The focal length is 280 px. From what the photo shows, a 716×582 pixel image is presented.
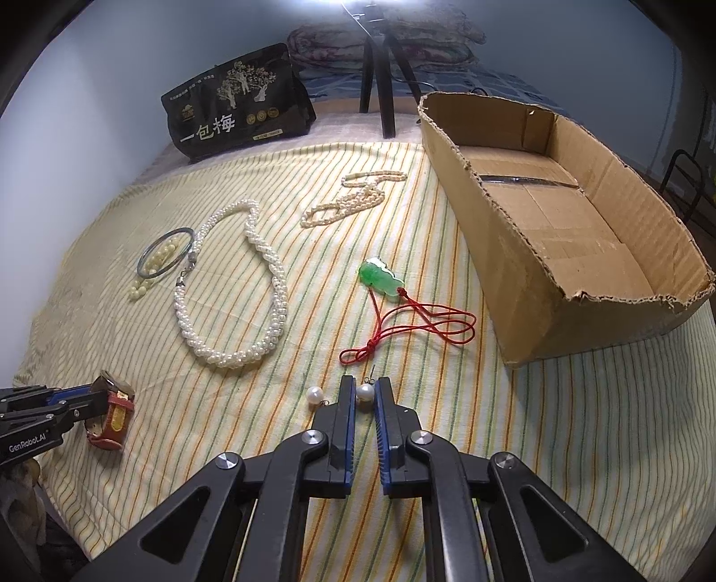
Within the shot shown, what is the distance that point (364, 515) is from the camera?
0.095 m

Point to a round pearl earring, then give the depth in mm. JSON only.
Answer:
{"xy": [365, 393], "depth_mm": 124}

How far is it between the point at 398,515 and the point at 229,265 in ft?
0.628

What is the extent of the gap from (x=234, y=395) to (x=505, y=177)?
265mm

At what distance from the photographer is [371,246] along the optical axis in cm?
17.8

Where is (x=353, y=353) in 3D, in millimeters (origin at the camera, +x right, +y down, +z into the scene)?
(-3, 22, 138)

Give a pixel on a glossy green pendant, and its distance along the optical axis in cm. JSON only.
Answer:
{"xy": [379, 278], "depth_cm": 16.0}

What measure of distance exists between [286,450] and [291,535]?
0.030m

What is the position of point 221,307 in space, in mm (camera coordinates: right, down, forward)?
(-92, -2, 167)

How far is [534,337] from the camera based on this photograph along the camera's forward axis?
91mm

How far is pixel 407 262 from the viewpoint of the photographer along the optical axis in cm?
16.6

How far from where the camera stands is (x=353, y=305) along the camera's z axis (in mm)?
154

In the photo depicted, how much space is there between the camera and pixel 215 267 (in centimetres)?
19.0

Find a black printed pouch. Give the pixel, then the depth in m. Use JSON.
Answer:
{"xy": [237, 108], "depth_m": 0.293}

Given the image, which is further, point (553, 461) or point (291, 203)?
point (291, 203)

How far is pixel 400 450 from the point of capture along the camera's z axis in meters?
0.076

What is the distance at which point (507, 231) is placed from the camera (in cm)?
8.9

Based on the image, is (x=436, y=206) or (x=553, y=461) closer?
(x=553, y=461)

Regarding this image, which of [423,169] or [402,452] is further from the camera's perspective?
[423,169]

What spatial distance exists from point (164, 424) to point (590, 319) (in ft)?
0.718

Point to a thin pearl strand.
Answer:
(345,204)
